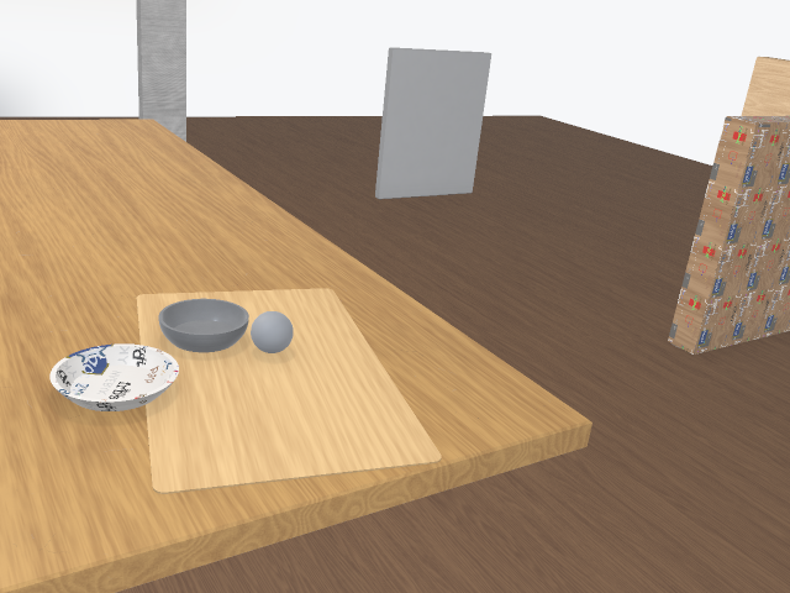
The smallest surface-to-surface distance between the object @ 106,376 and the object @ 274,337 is 7.8 cm.
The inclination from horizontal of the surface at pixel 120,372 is 0 deg.
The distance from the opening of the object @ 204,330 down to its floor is 2.0 cm.
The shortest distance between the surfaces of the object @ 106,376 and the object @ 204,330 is 2.7 cm.
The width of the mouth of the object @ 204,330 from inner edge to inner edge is 7.8 cm.
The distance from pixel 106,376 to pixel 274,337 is 14.8 cm.
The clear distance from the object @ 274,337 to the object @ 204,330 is 0.7 cm.
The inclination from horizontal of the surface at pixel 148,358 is 52 deg.
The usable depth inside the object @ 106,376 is 1.4 cm.
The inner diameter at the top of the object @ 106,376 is 9.2 cm.
